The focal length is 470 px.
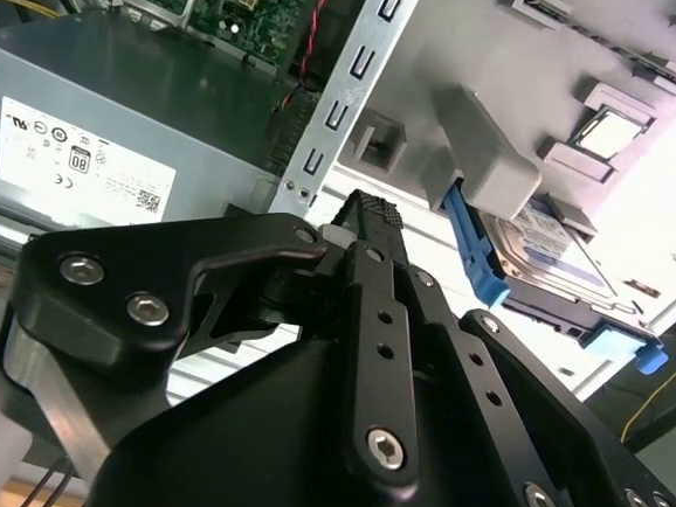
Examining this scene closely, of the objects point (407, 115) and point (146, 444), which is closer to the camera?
point (146, 444)

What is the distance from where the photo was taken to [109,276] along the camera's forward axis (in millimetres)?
74

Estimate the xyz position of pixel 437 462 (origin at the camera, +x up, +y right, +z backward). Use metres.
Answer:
(-0.033, 0.016, -0.074)

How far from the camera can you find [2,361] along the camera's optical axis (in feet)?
0.26

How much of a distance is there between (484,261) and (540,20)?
16.0 cm

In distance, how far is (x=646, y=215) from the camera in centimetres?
39.0

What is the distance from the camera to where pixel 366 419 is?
66 millimetres

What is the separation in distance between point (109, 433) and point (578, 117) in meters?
0.37

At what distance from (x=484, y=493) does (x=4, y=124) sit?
235 millimetres

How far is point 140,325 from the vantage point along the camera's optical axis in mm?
68

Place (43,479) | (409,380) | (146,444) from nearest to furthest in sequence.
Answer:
(146,444) → (409,380) → (43,479)

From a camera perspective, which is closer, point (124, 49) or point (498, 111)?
point (124, 49)

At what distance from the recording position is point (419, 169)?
36.8cm

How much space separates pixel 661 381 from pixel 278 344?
1.70 metres

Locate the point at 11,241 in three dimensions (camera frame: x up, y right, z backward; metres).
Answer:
(0.006, -0.160, -0.225)

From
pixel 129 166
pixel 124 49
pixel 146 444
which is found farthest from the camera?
pixel 124 49

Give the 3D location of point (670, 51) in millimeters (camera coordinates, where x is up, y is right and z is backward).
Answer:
(138, 227, -311)

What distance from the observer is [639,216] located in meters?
0.39

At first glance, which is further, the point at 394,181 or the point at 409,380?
the point at 394,181

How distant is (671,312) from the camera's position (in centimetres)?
44.3

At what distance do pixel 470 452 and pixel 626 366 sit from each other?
1.85 metres

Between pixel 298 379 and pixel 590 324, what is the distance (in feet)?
0.75

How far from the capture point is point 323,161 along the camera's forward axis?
7.53 inches
